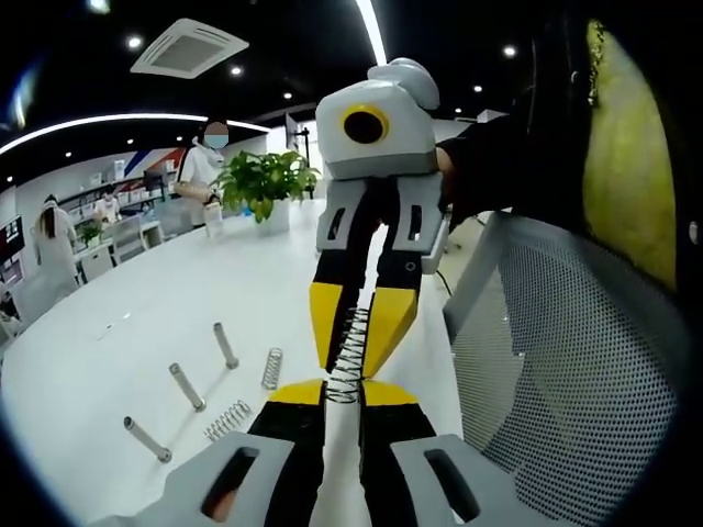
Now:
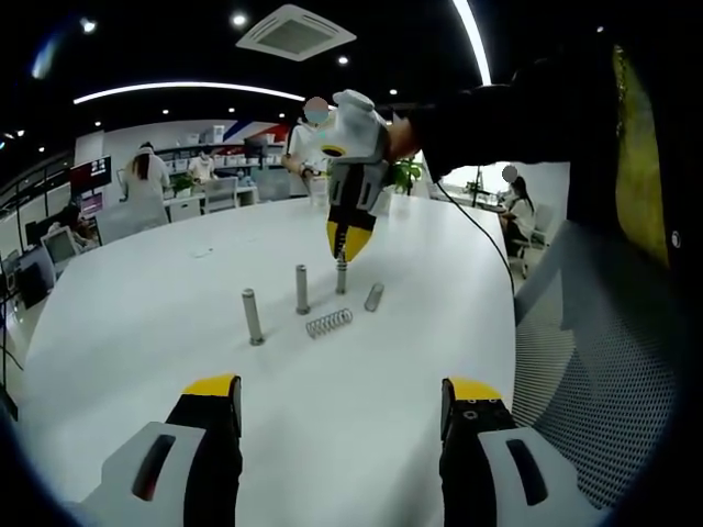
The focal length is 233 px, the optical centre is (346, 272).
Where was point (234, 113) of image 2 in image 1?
[133, 144]
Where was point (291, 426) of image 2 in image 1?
out of view
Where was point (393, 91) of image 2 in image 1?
[288, 95]
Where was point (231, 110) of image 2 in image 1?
[129, 141]
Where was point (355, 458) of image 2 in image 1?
out of view
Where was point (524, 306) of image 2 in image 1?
[455, 323]
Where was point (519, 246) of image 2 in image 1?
hidden
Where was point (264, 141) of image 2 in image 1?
[163, 169]
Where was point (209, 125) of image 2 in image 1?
[110, 162]
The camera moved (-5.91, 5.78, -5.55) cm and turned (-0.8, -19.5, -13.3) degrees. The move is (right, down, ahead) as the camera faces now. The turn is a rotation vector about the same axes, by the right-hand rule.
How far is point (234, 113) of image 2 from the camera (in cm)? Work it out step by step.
Same point in image 1: (133, 144)
Lens distortion: too large to triangulate
Depth by eye ~ 416.9 cm
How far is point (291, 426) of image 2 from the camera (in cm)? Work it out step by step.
Same point in image 1: out of view, so can't triangulate
Depth by eye ~ 13.8 cm
